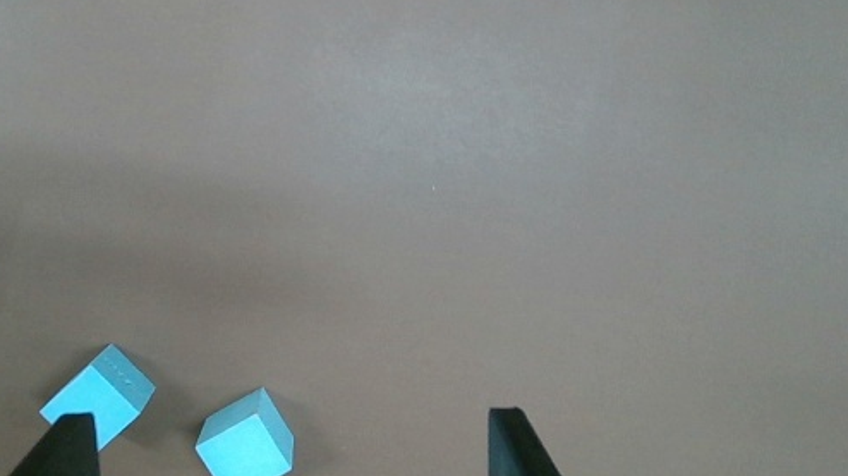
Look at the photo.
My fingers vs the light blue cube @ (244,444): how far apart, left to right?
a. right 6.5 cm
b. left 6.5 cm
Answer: b
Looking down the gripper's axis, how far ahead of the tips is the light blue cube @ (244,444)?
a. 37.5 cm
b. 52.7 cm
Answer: a
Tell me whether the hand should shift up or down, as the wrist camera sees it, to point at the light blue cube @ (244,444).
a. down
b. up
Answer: a
